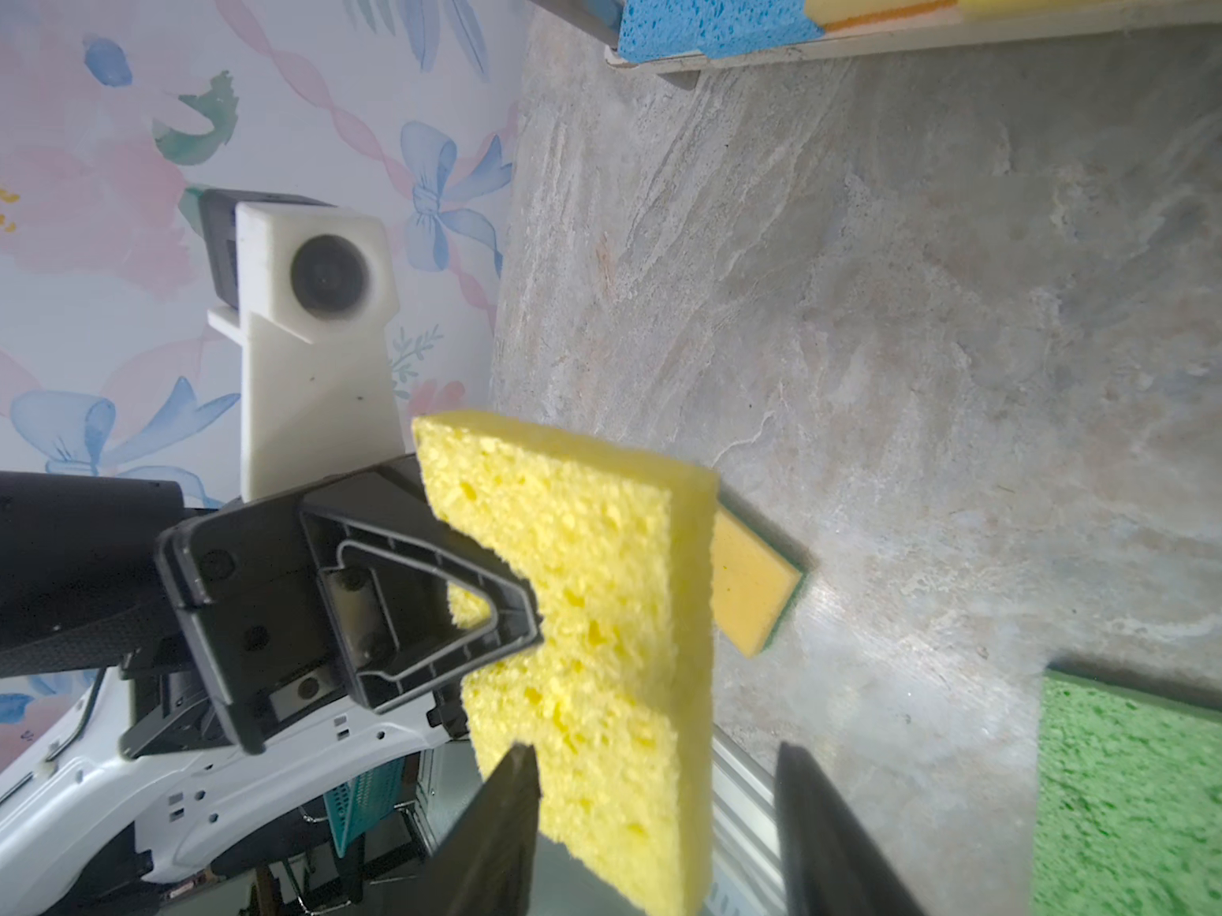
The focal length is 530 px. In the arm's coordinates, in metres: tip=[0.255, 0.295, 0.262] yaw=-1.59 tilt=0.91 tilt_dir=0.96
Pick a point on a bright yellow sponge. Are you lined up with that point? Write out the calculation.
Bright yellow sponge: at (594, 623)
Spot straight below the gripper: (1008, 575)
Gap right in the picture: about -0.020 m
Gap up in the picture: about 0.021 m (as if seen from straight overhead; perspective puts the point's pixel below the landing spot)
Picture right, in the arm's axes = (cos(yaw), sin(yaw)) = (cos(-1.59), sin(-1.59)) = (-0.019, -1.000)
Picture up, in the arm's axes = (-sin(yaw), cos(yaw)) = (1.000, -0.019)
Move = gap right * picture right + gap up * picture up = -0.020 * (-0.019, -1.000) + 0.021 * (1.000, -0.019) = (0.021, 0.020) m
Target = tip + move = (0.255, 0.295) + (0.021, 0.020) = (0.276, 0.315) m
Distance to move = sqrt(0.021^2 + 0.020^2) = 0.029 m
Lined up (within 0.02 m)? 0.029 >= 0.02, so no
